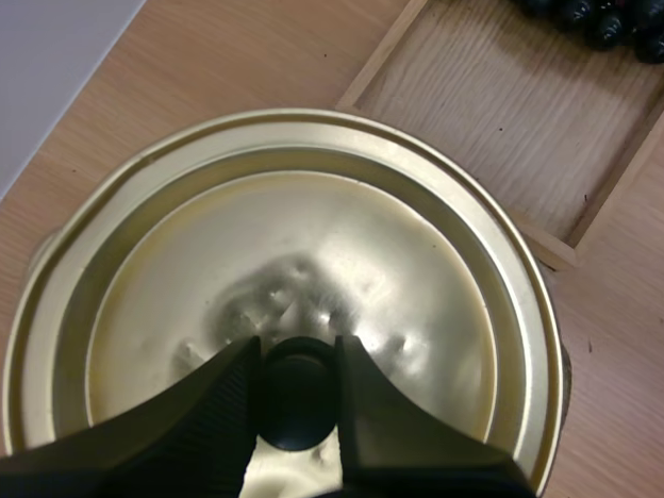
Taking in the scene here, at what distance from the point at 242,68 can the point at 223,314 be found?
0.594 feet

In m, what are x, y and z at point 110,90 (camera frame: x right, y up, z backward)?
(-0.140, 0.100, -0.262)

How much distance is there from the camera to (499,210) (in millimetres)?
131

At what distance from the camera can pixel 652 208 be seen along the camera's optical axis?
24.2 cm

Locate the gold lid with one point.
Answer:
(314, 239)

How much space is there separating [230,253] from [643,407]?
251 millimetres

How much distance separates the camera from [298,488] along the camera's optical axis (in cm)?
13.4

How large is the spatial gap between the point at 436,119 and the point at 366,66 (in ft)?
0.17

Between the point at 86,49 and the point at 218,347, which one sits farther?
the point at 86,49

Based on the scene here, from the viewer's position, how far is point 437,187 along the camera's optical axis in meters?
0.13

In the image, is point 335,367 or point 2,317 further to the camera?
point 2,317

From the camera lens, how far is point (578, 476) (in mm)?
232

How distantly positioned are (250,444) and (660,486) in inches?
9.93

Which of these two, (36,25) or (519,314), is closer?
(519,314)

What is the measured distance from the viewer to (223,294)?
5.59 inches

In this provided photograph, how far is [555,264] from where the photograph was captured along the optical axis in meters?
0.23

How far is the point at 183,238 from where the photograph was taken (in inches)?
5.57

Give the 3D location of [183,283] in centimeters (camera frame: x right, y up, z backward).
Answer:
(-5.0, -1.2, -14.2)
